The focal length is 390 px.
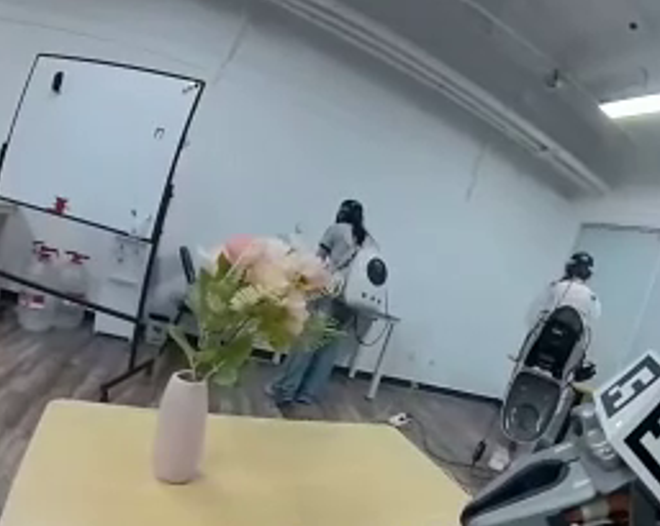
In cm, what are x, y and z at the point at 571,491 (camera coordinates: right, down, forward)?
(15.8, 15.0, 19.4)

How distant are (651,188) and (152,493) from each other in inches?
182.11

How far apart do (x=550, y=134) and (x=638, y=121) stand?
1.046 m

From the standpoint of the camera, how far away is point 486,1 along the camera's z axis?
126.72 inches

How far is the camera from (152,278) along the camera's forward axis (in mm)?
3272

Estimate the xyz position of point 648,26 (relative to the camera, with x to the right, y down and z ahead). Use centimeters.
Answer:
(250.5, -219.6, 247.0)

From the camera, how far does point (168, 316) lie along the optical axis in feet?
10.849

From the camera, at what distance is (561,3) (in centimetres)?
284.1

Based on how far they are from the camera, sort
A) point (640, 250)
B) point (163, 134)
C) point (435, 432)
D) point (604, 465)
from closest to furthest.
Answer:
point (604, 465), point (163, 134), point (435, 432), point (640, 250)

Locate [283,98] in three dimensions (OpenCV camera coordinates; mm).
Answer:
(-429, -1445, 3463)

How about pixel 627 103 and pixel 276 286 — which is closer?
pixel 276 286

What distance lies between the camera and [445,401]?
12.191ft

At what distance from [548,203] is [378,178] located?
205.9 centimetres

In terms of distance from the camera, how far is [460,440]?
2751 millimetres

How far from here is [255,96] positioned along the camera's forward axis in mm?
3410

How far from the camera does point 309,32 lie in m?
3.484

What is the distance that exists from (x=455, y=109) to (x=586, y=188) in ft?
5.731

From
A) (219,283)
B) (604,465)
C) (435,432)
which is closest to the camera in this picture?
(604,465)

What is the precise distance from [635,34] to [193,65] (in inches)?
148.02

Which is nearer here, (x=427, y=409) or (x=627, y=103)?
(x=627, y=103)

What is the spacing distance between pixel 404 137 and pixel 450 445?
9.317ft

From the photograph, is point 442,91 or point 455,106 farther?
point 455,106

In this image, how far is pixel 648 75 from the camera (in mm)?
2804
